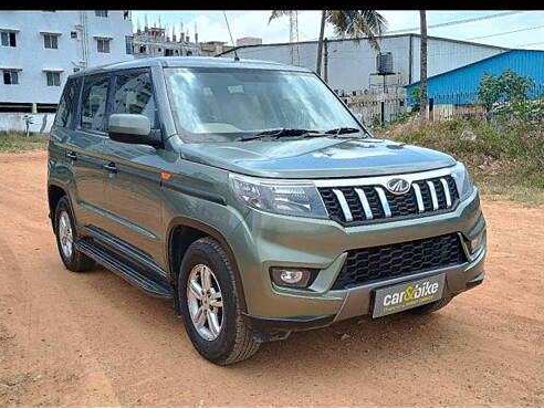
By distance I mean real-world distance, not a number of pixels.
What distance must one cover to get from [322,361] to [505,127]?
39.3ft

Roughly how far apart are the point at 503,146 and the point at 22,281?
11.3 m

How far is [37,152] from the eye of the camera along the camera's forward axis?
1151 inches

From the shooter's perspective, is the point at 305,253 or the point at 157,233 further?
the point at 157,233

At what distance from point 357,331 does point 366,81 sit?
41.6 meters

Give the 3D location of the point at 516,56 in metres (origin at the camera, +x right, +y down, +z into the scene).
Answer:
(14.27, -8.56, 33.95)

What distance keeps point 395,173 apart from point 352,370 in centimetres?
131

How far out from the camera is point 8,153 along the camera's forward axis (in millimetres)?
28302

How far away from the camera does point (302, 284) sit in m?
3.41

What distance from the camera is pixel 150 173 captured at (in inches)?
173

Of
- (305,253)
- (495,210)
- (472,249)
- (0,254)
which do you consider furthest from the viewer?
(495,210)

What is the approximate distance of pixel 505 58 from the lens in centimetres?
3402

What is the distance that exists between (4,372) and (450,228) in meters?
3.07

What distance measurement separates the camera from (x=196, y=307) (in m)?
3.98

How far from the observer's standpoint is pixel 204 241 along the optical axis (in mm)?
3789

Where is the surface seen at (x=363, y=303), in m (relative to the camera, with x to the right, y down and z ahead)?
(0.55, 0.59, 3.48)

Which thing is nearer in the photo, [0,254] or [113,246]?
[113,246]

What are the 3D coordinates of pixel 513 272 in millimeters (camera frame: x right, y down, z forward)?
(2446, 694, 5884)

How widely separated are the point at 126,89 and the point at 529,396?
3904mm

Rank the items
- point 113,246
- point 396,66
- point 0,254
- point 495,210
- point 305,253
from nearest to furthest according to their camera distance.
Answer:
point 305,253 → point 113,246 → point 0,254 → point 495,210 → point 396,66

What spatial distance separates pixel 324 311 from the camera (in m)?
3.40

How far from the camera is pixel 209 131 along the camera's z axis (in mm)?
4336

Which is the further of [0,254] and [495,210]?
[495,210]
